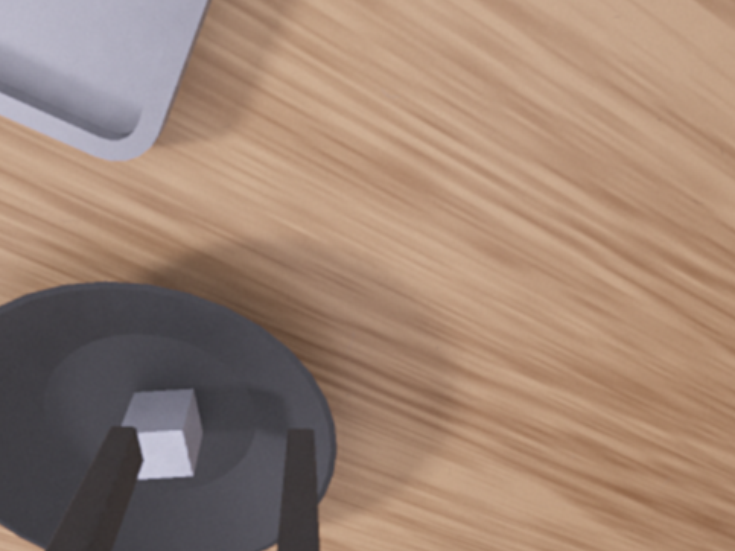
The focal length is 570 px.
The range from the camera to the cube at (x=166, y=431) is 23.2 cm.
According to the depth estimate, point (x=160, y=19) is 18.3 cm from the camera.
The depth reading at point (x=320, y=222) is 22.7 cm.
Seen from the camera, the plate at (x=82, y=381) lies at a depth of 24.9 cm.
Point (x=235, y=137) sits 20.7 cm from the camera.
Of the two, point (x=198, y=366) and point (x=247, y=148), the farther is point (x=198, y=366).
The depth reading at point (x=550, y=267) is 24.7 cm.
